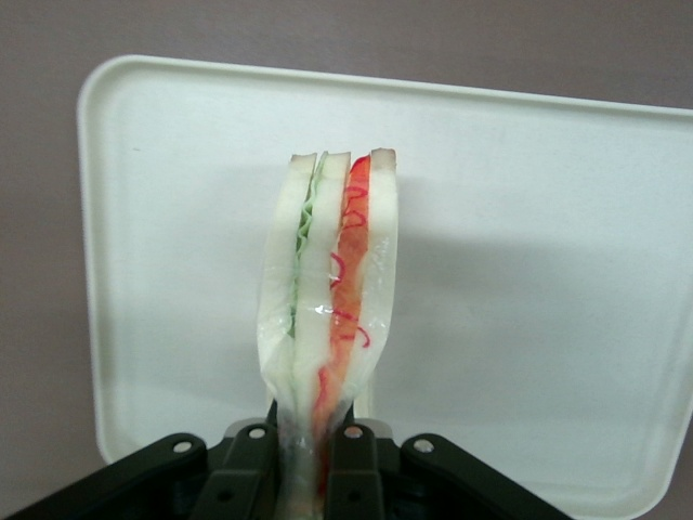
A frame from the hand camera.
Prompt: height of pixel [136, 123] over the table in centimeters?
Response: 0.0

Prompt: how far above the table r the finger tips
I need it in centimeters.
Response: 10.1

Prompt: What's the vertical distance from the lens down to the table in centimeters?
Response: 24.8

